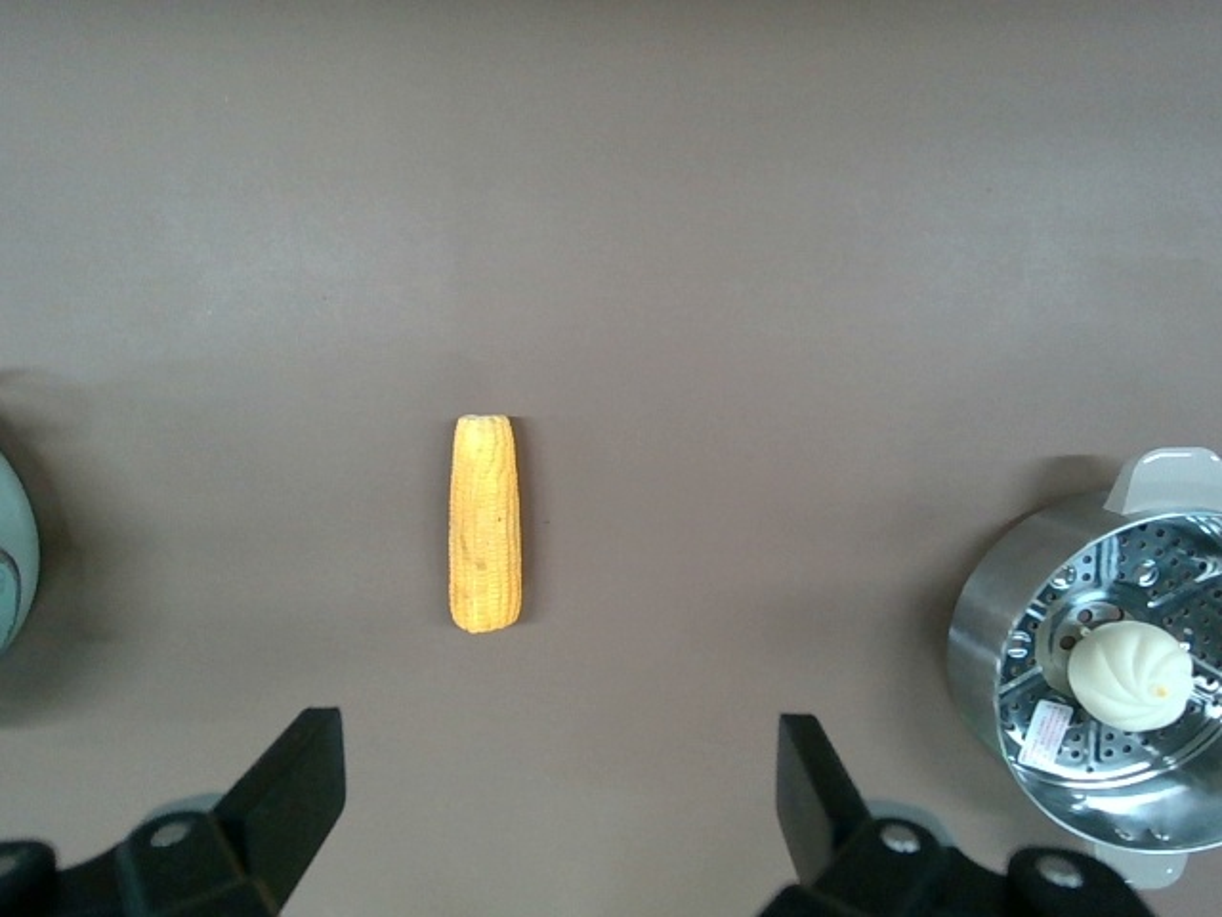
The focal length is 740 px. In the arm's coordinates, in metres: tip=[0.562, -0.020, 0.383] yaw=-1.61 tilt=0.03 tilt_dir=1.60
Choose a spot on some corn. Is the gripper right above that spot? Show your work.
Corn: at (485, 526)
Spot straight below the gripper: (610, 481)
Gap right in the picture ≈ -0.085 m
Gap up in the picture ≈ -0.024 m
Picture right, in the arm's axes = (cos(yaw), sin(yaw)) = (cos(-1.61), sin(-1.61)) = (-0.039, -0.999)
Picture up, in the arm's axes = (-sin(yaw), cos(yaw)) = (0.999, -0.039)
Move = gap right * picture right + gap up * picture up = -0.085 * (-0.039, -0.999) + (-0.024) * (0.999, -0.039) = (-0.021, 0.086) m
New position = tip + move = (0.562, -0.020) + (-0.021, 0.086) = (0.541, 0.066) m
Distance to move = sqrt((-0.021)^2 + 0.086^2) = 0.089 m
Lined up (within 0.02 m)? 0.089 >= 0.02, so no
